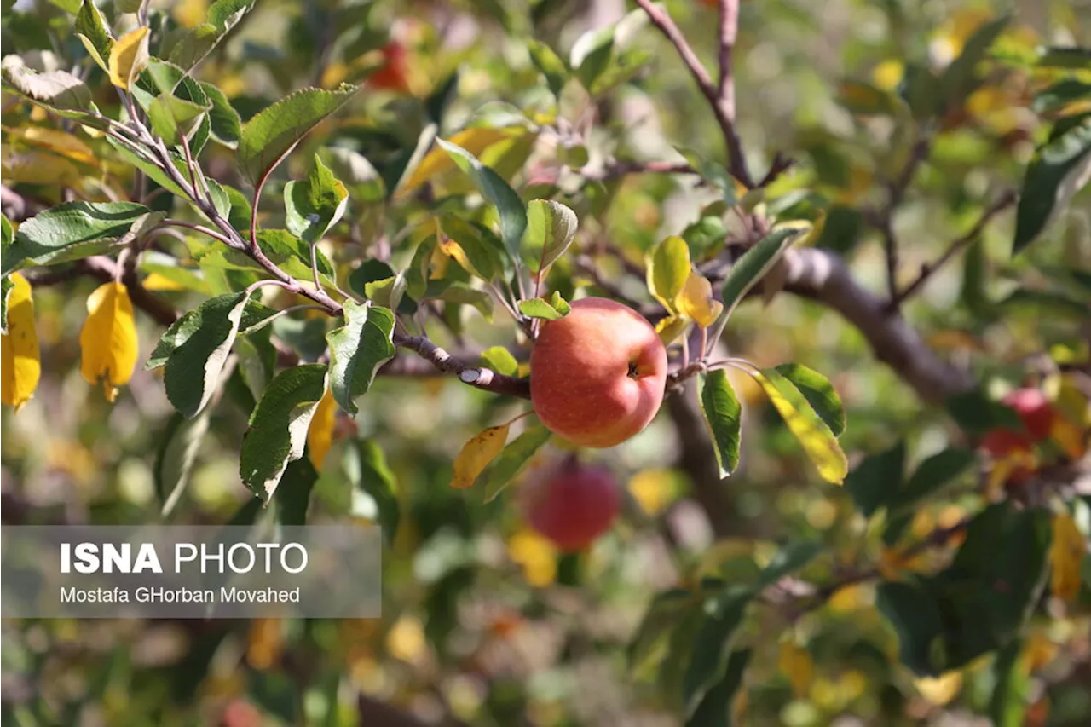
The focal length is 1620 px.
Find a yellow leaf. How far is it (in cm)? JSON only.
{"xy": [108, 338], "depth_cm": 83.6}
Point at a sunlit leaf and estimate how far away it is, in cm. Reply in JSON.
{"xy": [280, 427], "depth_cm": 74.6}
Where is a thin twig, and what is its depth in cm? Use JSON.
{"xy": [953, 249], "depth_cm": 105.2}
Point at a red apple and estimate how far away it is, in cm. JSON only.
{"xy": [597, 373], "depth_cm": 76.7}
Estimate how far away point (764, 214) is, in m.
0.931
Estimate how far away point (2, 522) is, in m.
1.309
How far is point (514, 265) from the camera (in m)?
0.827
